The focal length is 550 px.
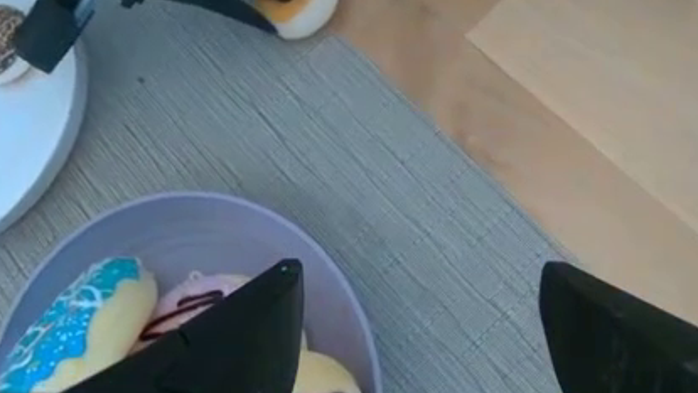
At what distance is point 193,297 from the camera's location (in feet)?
0.86

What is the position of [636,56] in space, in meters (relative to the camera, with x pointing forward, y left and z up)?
(0.277, -0.150, 0.073)

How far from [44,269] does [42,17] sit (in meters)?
0.12

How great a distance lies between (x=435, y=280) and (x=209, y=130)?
15.3cm

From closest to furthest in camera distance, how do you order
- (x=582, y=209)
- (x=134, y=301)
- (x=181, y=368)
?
1. (x=181, y=368)
2. (x=134, y=301)
3. (x=582, y=209)

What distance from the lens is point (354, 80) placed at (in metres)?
0.31

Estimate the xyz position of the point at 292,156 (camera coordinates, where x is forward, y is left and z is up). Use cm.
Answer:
(30.5, 3.1, 2.2)

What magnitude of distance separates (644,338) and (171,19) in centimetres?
33.3

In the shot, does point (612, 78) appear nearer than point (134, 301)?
No

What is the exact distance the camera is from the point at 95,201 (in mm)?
323

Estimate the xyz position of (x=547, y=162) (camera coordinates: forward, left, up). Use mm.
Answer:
(275, -102, 17)

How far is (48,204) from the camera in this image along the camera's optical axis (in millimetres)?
329

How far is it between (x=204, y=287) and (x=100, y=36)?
0.19m

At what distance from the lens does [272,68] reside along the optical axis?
1.048 feet

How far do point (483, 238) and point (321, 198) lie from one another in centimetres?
8.8

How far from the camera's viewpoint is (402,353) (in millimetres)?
269

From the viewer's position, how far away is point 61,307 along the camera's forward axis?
26.3 cm

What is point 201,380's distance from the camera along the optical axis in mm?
62

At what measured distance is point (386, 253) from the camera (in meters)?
0.28

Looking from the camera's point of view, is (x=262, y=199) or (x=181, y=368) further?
(x=262, y=199)

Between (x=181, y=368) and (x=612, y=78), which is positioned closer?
(x=181, y=368)

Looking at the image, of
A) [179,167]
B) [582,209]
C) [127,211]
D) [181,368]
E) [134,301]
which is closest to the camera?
[181,368]

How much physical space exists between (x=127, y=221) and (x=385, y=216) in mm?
135
